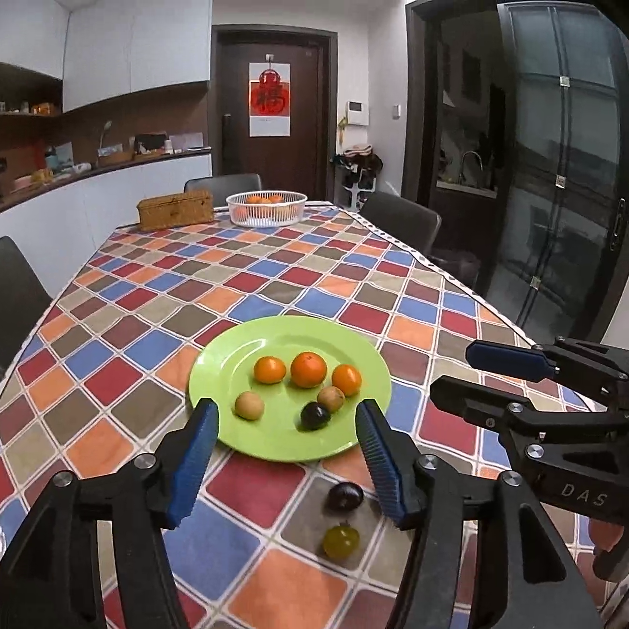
1. To pick up the green plate, how wide is it across?
21.1 centimetres
2. Which of the two, the woven box or the green plate, is further from the camera?
The woven box
3. Guess how far the white basket is from the lens.
84.4 centimetres
